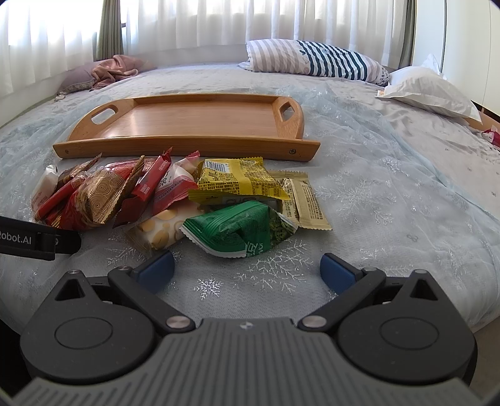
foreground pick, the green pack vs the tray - the green pack
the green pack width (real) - 3.5 centimetres
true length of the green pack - 5.8 centimetres
